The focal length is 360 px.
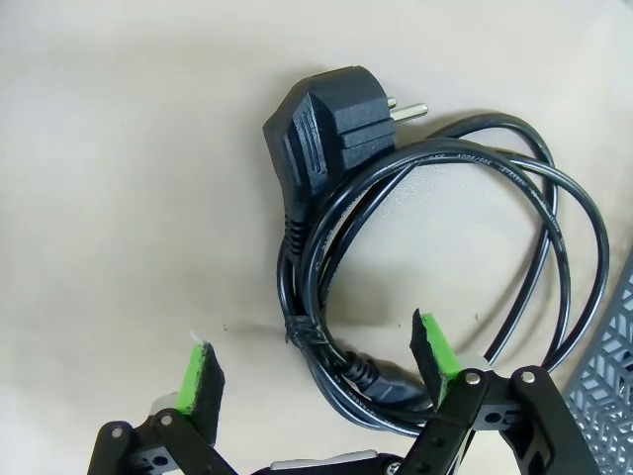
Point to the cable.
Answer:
[463,151]

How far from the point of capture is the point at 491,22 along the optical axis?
123mm

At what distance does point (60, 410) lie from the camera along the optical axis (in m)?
0.170

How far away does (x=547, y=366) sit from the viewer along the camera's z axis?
14.8cm

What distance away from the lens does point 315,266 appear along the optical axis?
4.88 inches

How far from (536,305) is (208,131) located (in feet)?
0.633

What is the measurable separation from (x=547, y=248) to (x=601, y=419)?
5.47 inches

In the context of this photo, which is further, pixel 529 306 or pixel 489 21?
pixel 529 306

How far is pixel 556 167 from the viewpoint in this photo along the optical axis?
15.0 centimetres

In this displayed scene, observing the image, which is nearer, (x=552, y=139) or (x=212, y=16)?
(x=212, y=16)

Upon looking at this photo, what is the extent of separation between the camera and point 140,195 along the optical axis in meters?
0.133

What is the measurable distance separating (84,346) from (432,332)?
16.9 cm

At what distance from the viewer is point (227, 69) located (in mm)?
121

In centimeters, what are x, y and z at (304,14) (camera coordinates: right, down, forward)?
(-0.5, -8.6, 11.6)

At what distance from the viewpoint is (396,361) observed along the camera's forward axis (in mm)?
178

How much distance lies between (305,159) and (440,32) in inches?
3.29

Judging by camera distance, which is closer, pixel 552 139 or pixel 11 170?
pixel 11 170

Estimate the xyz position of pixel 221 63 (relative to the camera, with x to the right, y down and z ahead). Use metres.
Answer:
(-0.037, -0.067, 0.120)
